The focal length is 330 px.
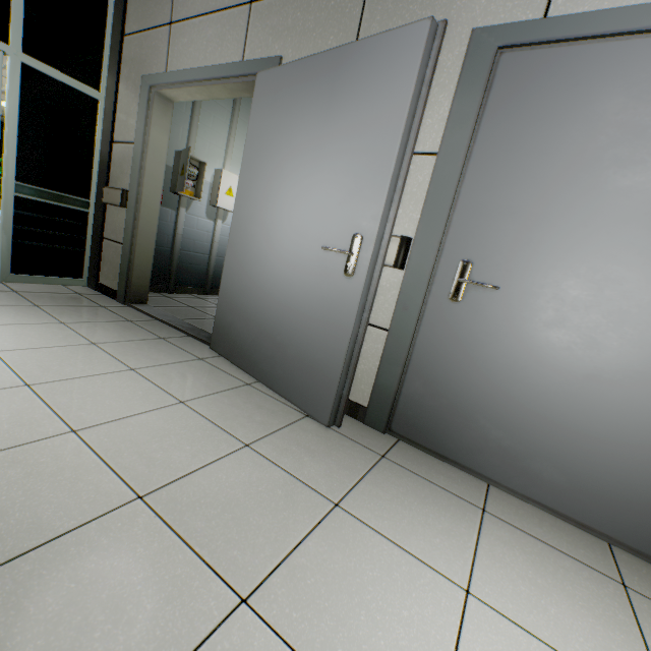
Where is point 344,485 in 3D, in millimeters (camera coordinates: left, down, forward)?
(-82, 695, 1412)

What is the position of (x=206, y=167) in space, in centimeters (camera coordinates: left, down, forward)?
(163, -217, 447)

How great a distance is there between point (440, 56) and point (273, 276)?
1.52m

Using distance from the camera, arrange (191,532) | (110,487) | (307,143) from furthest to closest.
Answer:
(307,143)
(110,487)
(191,532)

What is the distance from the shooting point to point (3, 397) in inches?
57.4

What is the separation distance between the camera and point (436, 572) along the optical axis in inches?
43.0

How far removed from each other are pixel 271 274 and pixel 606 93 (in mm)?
1842

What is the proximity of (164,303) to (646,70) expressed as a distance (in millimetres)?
4178

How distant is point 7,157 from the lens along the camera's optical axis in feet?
9.73

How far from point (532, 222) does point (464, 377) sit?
82 cm

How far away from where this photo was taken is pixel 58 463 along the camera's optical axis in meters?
1.17

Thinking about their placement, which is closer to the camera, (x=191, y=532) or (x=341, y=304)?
(x=191, y=532)

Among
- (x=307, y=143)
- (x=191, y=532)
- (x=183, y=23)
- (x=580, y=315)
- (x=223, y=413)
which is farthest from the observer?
(x=183, y=23)

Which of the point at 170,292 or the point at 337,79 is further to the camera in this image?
the point at 170,292

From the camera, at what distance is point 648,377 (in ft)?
4.43

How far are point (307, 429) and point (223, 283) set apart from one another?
133cm

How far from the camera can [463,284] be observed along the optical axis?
5.56ft

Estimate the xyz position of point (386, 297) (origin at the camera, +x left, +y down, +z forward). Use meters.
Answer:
(-0.36, -0.17, 1.95)

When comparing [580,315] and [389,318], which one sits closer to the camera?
[580,315]

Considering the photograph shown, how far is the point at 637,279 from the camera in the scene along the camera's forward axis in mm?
1355

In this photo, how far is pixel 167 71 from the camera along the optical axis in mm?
2922

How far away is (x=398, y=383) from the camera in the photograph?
6.24 feet

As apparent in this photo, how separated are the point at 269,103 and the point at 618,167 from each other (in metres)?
1.97
